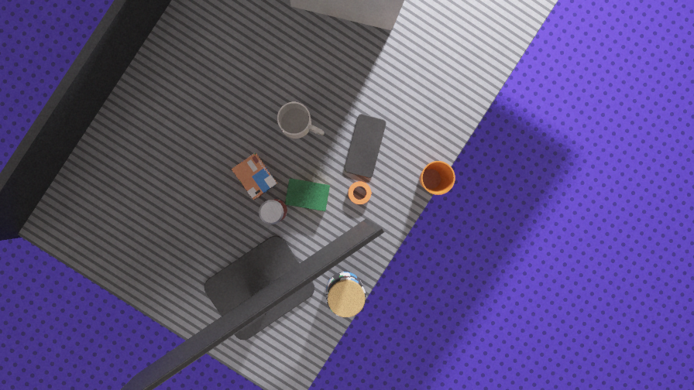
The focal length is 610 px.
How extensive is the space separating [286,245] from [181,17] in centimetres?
58.9

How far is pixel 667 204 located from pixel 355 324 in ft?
3.990

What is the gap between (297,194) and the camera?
1.404 meters

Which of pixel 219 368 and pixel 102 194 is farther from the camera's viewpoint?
pixel 219 368

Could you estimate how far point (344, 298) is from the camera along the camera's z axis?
131.7 cm

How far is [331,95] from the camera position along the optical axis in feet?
4.719

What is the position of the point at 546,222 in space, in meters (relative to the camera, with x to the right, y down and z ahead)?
(0.721, 0.099, 2.199)

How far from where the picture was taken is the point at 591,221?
220.5cm

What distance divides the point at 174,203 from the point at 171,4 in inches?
18.35

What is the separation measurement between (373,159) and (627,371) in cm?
143.2

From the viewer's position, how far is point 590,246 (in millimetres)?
2205

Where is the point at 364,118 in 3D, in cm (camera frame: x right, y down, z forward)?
(4.1, -18.0, 143.3)

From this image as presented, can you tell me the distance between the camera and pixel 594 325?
7.239ft

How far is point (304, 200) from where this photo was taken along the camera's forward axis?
140.4 centimetres

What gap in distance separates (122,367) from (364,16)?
151.5 cm

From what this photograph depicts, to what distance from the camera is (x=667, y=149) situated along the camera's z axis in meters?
2.215

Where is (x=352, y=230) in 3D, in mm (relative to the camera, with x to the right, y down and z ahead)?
(12, 72, 1214)

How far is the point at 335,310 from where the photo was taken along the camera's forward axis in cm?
131.7

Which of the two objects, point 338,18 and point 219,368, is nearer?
point 338,18

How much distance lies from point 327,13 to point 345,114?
0.788ft
